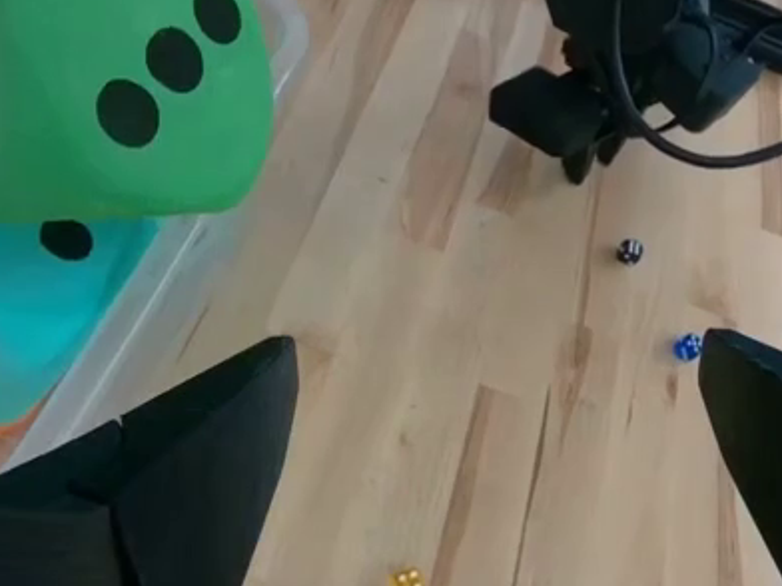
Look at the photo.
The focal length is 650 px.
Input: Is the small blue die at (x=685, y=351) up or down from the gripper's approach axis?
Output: down
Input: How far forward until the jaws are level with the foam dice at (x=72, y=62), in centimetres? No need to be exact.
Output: 6 cm
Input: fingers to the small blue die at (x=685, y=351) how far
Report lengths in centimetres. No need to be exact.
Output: 37 cm
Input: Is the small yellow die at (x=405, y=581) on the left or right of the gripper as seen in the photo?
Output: left
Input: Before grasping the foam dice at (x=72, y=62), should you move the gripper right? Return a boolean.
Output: false
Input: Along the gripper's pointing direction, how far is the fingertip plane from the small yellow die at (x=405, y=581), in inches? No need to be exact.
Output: 6 in
